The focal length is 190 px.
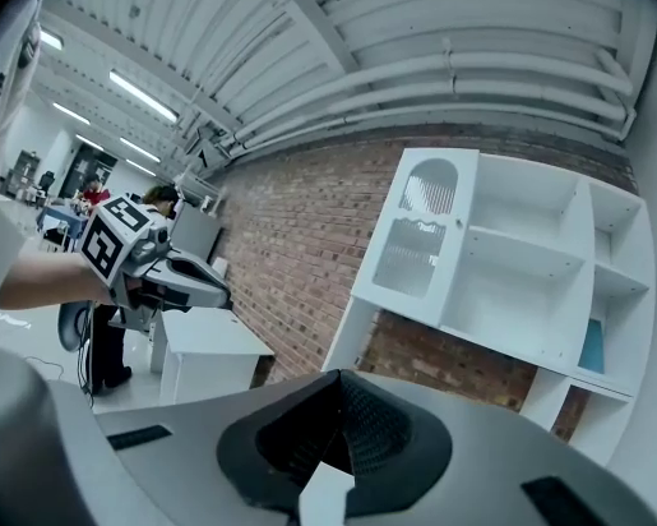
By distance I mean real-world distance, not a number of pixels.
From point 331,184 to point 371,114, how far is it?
0.607 m

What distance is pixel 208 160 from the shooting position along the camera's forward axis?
9.174ft

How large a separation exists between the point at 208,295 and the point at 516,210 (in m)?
1.066

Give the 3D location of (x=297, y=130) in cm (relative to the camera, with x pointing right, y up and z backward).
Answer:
(-30.8, 127.2, -167.5)

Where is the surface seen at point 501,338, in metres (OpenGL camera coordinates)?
(0.633, -0.271, -0.516)

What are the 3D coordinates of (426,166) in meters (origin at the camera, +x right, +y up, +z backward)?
(0.373, 0.380, -0.656)

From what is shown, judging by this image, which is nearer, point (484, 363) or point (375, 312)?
point (484, 363)

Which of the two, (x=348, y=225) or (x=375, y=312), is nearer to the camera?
(x=375, y=312)

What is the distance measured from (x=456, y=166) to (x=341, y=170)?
3.129 feet

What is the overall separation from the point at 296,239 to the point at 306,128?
3.569ft

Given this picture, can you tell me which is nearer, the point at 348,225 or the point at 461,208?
the point at 461,208

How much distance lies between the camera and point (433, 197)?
0.609 meters

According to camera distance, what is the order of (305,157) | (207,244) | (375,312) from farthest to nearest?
(207,244) → (305,157) → (375,312)

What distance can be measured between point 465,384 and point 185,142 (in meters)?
5.205

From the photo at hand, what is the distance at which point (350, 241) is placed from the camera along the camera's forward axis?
113.3cm

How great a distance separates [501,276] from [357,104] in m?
1.398

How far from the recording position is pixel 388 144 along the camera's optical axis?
1.219 metres

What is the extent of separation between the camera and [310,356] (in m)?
1.029

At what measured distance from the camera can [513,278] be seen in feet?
1.818

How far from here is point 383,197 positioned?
1102 mm

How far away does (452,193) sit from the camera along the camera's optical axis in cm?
57.1

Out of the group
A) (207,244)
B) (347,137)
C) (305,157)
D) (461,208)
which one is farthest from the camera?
(207,244)

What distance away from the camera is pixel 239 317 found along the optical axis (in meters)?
1.514
